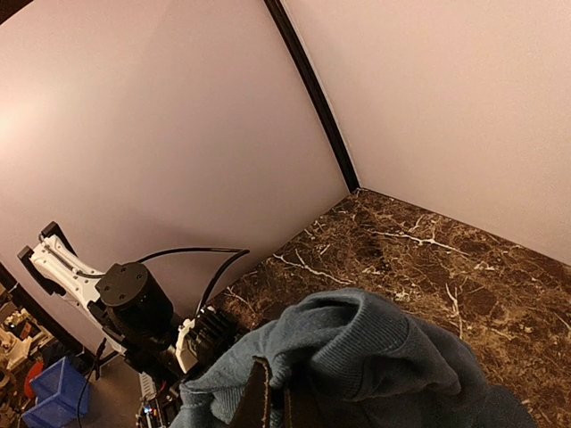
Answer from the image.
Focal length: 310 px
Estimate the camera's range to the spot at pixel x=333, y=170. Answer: 95.7cm.
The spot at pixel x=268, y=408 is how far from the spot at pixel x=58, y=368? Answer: 97.3cm.
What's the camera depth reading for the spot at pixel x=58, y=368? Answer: 66.5cm.
